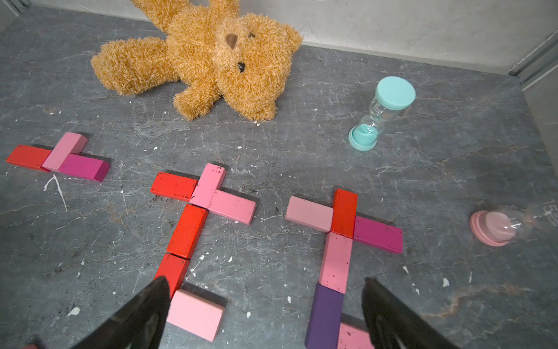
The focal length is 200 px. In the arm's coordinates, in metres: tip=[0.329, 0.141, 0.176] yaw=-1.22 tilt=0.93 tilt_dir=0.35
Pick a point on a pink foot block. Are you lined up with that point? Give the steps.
Pink foot block: at (194, 314)
Where the gripper would land, going straight down: (269, 282)
Gap right in the image: about -0.083 m
Gap up in the image: about -0.030 m
Image right, in the arm's axes = (cos(yaw), sin(yaw)) = (cos(-1.22), sin(-1.22)) = (0.344, -0.939)
Image up, in the arm's axes = (-sin(yaw), cos(yaw)) = (0.939, 0.344)
Move = gap right * image right + gap up * image up = -0.083 * (0.344, -0.939) + (-0.030) * (0.939, 0.344) = (-0.057, 0.068) m
New position = tip + move = (0.329, 0.141) + (-0.057, 0.068) = (0.272, 0.209) m
Distance to move = sqrt((-0.057)^2 + 0.068^2) = 0.089 m
Lined up (within 0.02 m)? 0.089 >= 0.02, so no
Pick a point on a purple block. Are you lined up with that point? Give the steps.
Purple block: at (324, 322)
Where the gripper would land, going straight down: (269, 282)
Gap right in the image: about 0.060 m
Gap up in the image: about -0.036 m
Image right, in the arm's axes = (cos(yaw), sin(yaw)) = (cos(-1.22), sin(-1.22)) = (0.344, -0.939)
Image up, in the arm's axes = (-sin(yaw), cos(yaw)) = (0.939, 0.344)
Move = gap right * image right + gap up * image up = 0.060 * (0.344, -0.939) + (-0.036) * (0.939, 0.344) = (-0.013, -0.069) m
New position = tip + move = (0.329, 0.141) + (-0.013, -0.069) = (0.316, 0.072) m
Distance to move = sqrt((-0.013)^2 + (-0.069)^2) = 0.070 m
Lined up (within 0.02 m)? 0.070 >= 0.02, so no
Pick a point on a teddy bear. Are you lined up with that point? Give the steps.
Teddy bear: at (227, 53)
Where the gripper would land, going straight down: (269, 282)
Gap right in the image: about -0.059 m
Gap up in the image: about 0.257 m
Image right, in the arm's axes = (cos(yaw), sin(yaw)) = (cos(-1.22), sin(-1.22)) = (0.344, -0.939)
Image up, in the arm's axes = (-sin(yaw), cos(yaw)) = (0.939, 0.344)
Move = gap right * image right + gap up * image up = -0.059 * (0.344, -0.939) + 0.257 * (0.939, 0.344) = (0.221, 0.144) m
New position = tip + move = (0.329, 0.141) + (0.221, 0.144) = (0.550, 0.285) m
Distance to move = sqrt(0.221^2 + 0.144^2) = 0.264 m
Lined up (within 0.02 m)? 0.264 >= 0.02, so no
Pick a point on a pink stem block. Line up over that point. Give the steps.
Pink stem block: at (72, 142)
Where the gripper would land, going straight down: (269, 282)
Gap right in the image: about -0.312 m
Gap up in the image: about 0.180 m
Image right, in the arm's axes = (cos(yaw), sin(yaw)) = (cos(-1.22), sin(-1.22)) = (0.344, -0.939)
Image up, in the arm's axes = (-sin(yaw), cos(yaw)) = (0.939, 0.344)
Move = gap right * image right + gap up * image up = -0.312 * (0.344, -0.939) + 0.180 * (0.939, 0.344) = (0.062, 0.355) m
New position = tip + move = (0.329, 0.141) + (0.062, 0.355) = (0.391, 0.496) m
Distance to move = sqrt(0.062^2 + 0.355^2) = 0.360 m
Already lined up (within 0.02 m)? 0.360 >= 0.02, so no
